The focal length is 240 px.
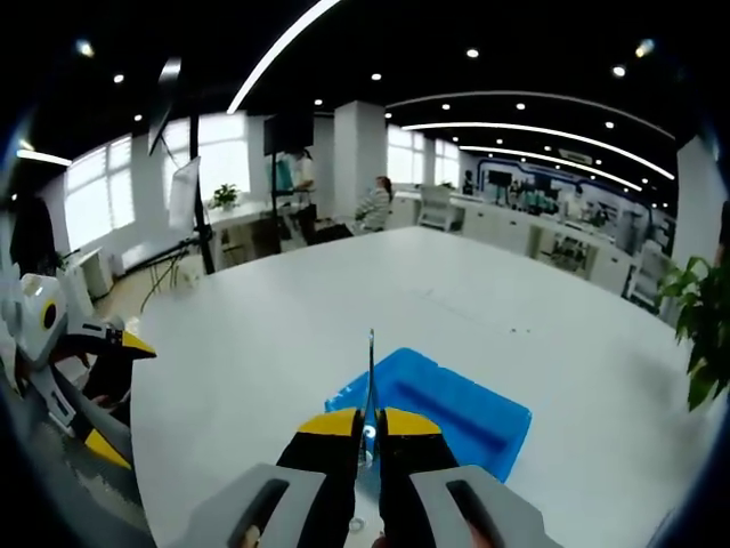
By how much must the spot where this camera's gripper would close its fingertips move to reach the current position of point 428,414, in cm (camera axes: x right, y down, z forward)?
(6.3, 7.3, 11.3)

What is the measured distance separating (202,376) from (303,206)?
7.030 ft

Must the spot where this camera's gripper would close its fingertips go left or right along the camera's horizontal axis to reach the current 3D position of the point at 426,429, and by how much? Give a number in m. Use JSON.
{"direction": "right", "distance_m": 0.019}

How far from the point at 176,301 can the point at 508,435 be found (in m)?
0.680

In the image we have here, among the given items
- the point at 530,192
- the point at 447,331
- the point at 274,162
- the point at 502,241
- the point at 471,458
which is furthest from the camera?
the point at 530,192

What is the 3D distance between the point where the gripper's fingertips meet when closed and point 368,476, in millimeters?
119

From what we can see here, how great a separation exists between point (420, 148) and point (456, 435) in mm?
6341

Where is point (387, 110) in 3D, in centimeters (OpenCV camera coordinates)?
(39.4, -366.1, 379.7)

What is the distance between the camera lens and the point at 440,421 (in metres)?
0.229

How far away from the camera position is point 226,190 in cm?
240.3

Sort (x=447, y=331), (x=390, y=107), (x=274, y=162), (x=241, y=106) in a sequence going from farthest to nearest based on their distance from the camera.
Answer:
(x=390, y=107), (x=241, y=106), (x=274, y=162), (x=447, y=331)

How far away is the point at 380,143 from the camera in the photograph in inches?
149.09

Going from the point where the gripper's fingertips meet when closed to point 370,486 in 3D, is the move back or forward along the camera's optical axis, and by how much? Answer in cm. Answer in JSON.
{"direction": "forward", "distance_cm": 4.1}

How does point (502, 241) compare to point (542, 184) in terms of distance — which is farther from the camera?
point (542, 184)

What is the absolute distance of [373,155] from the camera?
150.04 inches

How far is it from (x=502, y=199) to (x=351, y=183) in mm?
3281

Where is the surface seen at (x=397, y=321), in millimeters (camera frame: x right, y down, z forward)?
(52, 48, 411)

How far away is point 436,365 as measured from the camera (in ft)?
0.795

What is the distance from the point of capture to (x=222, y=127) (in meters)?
2.873

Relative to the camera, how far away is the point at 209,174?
310.0cm

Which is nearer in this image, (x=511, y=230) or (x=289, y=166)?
(x=289, y=166)

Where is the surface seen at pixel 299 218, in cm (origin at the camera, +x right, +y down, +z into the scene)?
(-70.1, -76.9, 233.6)

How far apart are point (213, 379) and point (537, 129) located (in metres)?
5.095

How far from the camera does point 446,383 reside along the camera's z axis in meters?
0.236

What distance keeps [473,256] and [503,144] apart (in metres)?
5.891

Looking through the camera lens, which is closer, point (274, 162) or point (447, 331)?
point (447, 331)

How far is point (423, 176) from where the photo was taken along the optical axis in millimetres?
5534
